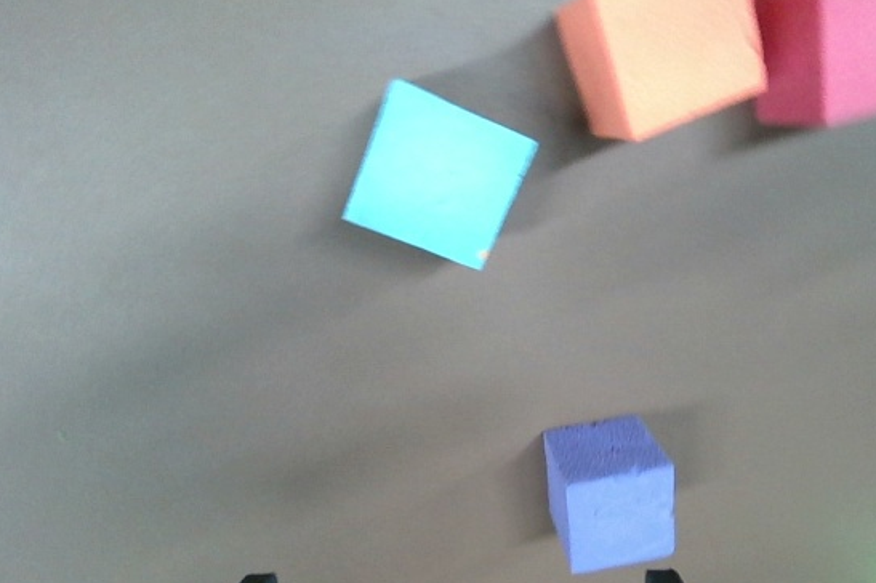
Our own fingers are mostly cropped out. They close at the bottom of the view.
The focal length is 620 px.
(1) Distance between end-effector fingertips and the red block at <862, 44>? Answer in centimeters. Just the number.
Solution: 25.7
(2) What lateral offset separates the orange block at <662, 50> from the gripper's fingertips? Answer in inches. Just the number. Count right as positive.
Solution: 2.9
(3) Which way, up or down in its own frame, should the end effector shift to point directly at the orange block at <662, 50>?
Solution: up
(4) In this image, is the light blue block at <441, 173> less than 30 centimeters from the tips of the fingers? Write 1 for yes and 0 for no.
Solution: 1
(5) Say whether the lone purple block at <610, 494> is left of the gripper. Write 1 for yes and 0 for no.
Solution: 0
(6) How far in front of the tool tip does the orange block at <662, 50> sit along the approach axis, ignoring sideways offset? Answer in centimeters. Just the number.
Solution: 9.4
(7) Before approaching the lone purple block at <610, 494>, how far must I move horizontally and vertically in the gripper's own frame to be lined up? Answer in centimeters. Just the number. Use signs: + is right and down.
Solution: 6.7, 3.3
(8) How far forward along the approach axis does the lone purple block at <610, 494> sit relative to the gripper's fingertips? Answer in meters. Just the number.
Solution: 0.156
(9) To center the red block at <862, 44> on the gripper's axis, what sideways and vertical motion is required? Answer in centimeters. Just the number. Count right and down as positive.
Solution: 15.7, -17.4
